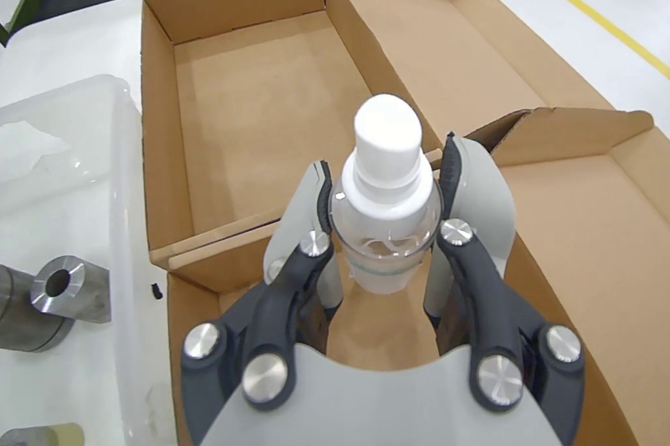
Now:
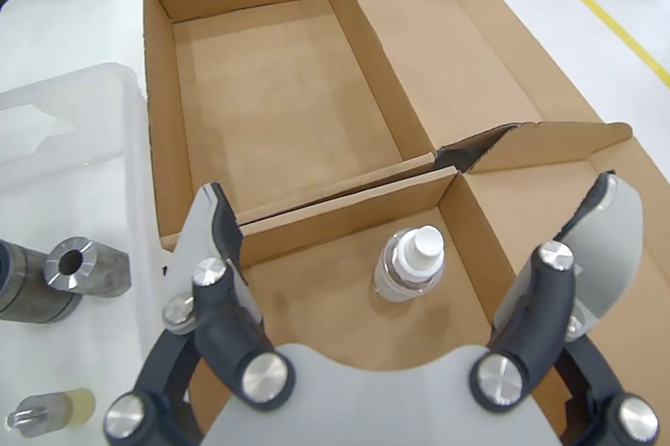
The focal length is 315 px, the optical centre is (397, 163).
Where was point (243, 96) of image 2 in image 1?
[242, 110]
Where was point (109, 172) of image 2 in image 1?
[106, 192]
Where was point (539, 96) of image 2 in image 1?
[549, 93]
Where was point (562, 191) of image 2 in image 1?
[584, 185]
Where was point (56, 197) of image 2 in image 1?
[52, 220]
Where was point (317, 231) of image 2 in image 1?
hidden
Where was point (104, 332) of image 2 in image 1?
[95, 361]
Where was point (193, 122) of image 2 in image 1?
[192, 138]
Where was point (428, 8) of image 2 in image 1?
[427, 13]
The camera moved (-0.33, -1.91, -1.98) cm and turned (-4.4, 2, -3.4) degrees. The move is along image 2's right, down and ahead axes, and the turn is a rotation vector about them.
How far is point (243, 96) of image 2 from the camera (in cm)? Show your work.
In image 1: (242, 110)
Lens distortion: small
With the camera's turn undone = (242, 110) rotated by (4.4, -2, 3.4) degrees = (230, 74)
Disparity in y = 74 - 96 = -22 px
Pixels from centre = 74 - 163 = -89 px
Depth = (focal length * move down - pixels from centre * move ahead) / disparity = (315 * (-1.91) - (-89) * (-1.98)) / (-22) = (-601.65 - 176.22) / (-22) = -777.87 / (-22) = 35.4 cm
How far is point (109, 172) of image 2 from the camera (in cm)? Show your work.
In image 1: (106, 192)
Lens distortion: too large to triangulate
Depth by eye ~ 29.6 cm
